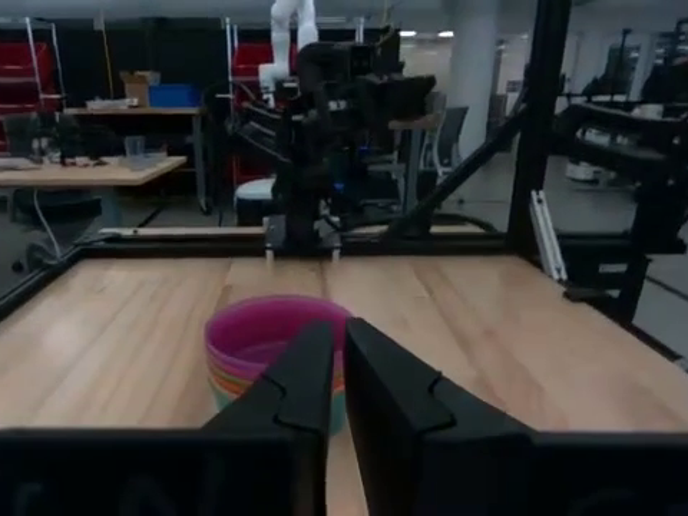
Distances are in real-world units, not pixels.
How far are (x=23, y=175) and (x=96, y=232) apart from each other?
1.65 metres

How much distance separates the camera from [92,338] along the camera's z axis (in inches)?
19.41

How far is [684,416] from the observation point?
0.40 metres

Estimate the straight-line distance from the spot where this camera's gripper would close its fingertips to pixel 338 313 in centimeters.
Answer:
27.3

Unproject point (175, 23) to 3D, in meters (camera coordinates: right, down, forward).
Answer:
(-1.683, -2.339, 4.493)

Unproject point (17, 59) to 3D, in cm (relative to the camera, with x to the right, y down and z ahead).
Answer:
(-335.0, -204.4, 446.5)

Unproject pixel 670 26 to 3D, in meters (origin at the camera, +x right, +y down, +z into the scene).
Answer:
(3.196, -2.282, 4.862)

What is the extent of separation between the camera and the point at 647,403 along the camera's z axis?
1.369 ft

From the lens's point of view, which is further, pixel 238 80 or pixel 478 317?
pixel 238 80

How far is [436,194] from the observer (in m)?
0.77

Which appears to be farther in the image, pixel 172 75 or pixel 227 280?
pixel 172 75

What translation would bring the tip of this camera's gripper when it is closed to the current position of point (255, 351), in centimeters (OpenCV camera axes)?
(-7.7, 6.1, 28.4)

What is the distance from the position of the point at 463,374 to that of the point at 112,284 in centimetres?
49.2

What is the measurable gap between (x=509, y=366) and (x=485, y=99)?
16.377 feet

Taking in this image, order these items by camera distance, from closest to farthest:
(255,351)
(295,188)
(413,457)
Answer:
(413,457)
(255,351)
(295,188)

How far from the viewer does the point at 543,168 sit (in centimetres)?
76.5

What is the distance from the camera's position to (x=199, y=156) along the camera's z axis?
4455mm

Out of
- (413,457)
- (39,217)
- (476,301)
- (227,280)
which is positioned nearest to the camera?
(413,457)

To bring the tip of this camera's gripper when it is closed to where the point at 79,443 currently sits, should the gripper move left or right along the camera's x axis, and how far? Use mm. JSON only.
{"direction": "left", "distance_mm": 20}

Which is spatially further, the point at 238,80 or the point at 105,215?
the point at 238,80

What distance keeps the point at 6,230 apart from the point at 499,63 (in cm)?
512.5

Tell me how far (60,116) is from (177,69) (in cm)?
229.1

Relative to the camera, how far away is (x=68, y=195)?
9.065 feet

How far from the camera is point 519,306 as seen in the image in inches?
23.67

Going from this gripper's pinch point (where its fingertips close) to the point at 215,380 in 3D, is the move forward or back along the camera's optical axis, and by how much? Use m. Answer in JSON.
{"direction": "forward", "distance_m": 0.221}

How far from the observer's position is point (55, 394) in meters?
0.39

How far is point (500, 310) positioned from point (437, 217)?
37.7cm
